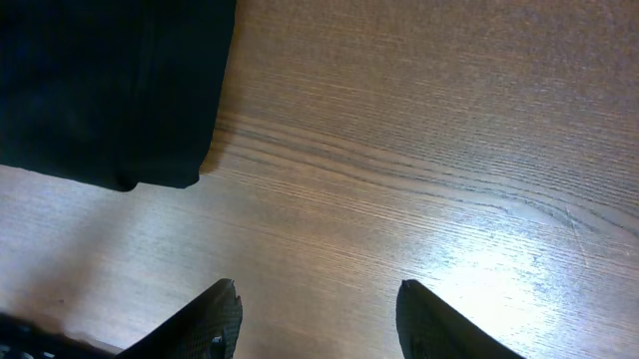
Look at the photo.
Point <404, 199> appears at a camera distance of 25.8 centimetres.
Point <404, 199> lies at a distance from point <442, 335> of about 19.9 centimetres.
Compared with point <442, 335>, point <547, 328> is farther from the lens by 20.5 centimetres.
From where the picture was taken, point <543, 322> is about 26.8 centimetres away.
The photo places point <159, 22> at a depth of 23.9 centimetres.
